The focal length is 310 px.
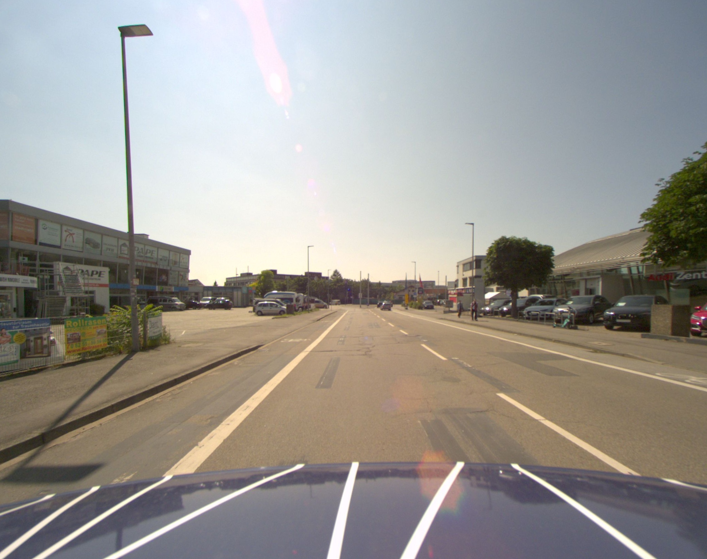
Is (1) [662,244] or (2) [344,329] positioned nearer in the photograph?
(1) [662,244]

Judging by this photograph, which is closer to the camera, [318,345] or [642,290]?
[318,345]

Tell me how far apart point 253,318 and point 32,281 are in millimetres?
17261

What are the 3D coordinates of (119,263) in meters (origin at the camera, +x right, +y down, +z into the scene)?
(-33.34, -2.09, 44.99)

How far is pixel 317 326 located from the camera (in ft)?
72.8

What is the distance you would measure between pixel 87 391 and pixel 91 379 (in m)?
1.09

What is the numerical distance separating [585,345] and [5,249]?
153 feet

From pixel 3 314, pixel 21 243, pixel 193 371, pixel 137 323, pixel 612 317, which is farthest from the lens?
pixel 21 243

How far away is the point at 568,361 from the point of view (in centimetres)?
861

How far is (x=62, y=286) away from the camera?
3206 centimetres

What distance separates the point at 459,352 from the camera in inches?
392

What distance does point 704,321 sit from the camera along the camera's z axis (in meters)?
11.8

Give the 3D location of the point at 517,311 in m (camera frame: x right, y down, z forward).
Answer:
(12.66, 2.58, 23.82)

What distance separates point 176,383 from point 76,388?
1.64m

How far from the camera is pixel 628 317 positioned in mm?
14458

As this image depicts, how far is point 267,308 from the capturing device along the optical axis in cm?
3624

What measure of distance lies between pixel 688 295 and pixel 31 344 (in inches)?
1230

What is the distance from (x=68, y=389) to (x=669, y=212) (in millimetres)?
17163

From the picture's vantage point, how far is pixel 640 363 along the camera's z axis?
8700 millimetres

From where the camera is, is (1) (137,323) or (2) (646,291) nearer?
(1) (137,323)

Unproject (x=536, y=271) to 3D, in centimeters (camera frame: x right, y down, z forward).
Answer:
(1286, -49, 2189)

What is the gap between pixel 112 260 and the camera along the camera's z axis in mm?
40245

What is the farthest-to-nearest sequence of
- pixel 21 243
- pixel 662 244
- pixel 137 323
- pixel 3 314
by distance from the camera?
pixel 21 243 → pixel 3 314 → pixel 662 244 → pixel 137 323
